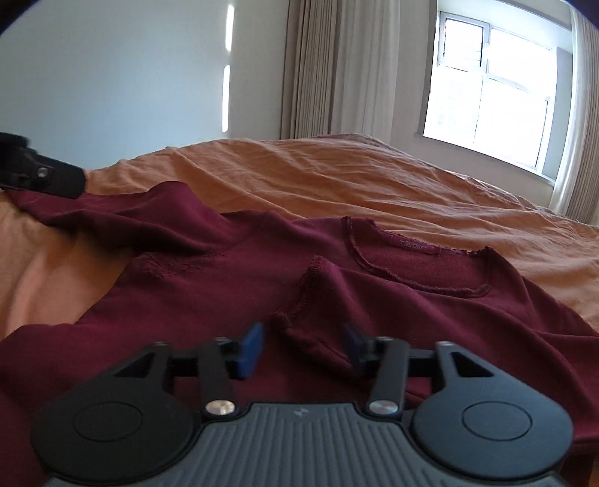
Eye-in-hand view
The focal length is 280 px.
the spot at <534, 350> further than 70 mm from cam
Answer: Yes
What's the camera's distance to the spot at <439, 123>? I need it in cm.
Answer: 232.7 cm
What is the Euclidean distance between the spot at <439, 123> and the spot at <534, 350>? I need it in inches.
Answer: 114.1 in
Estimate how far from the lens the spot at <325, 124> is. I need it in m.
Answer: 2.442 m
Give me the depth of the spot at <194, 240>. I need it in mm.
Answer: 255 mm
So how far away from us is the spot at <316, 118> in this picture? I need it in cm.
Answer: 244.3 cm
